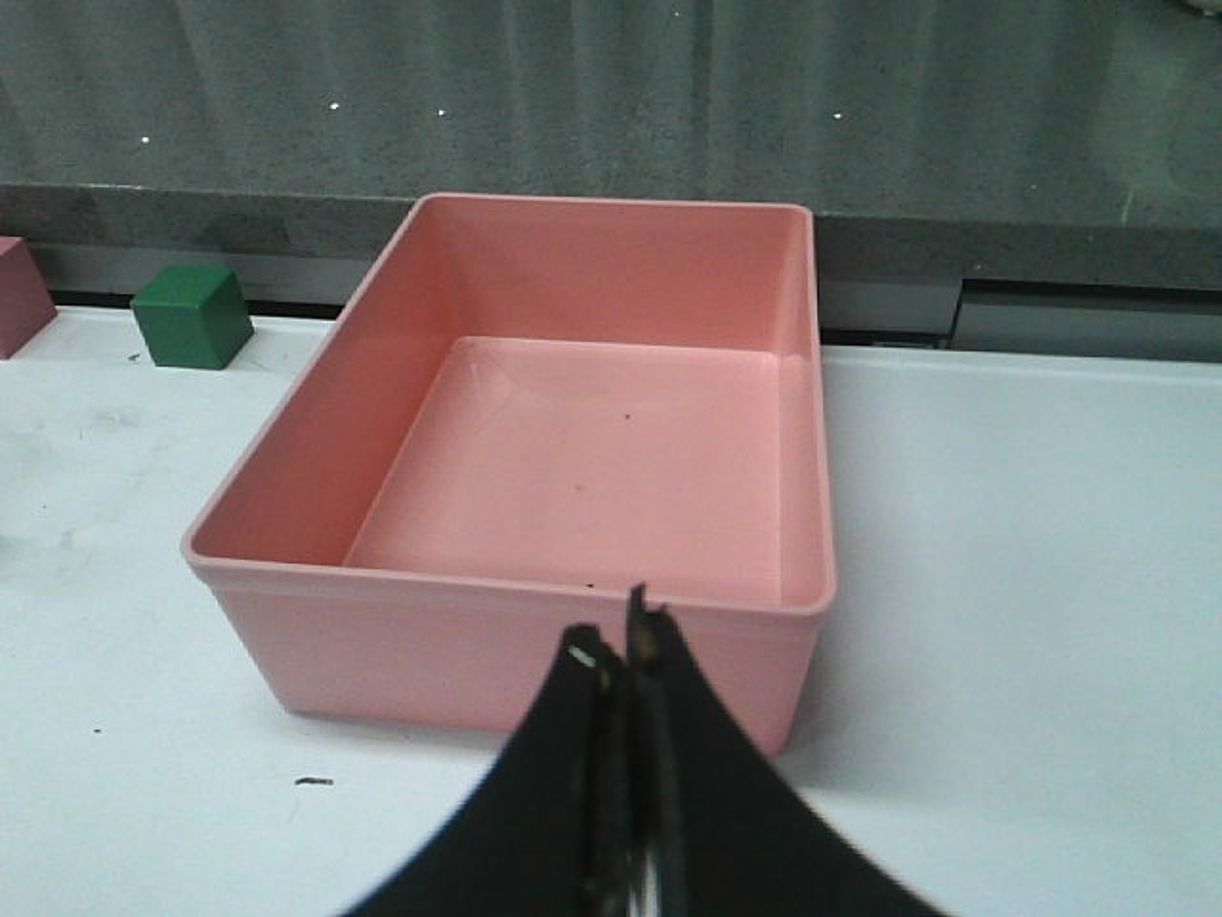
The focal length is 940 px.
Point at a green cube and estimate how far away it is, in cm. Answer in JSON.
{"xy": [193, 316], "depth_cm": 59.4}
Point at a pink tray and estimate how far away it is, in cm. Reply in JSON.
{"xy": [558, 409], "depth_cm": 57.2}
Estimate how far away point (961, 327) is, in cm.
62.0
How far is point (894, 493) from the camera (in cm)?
51.1
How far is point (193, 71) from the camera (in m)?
0.79
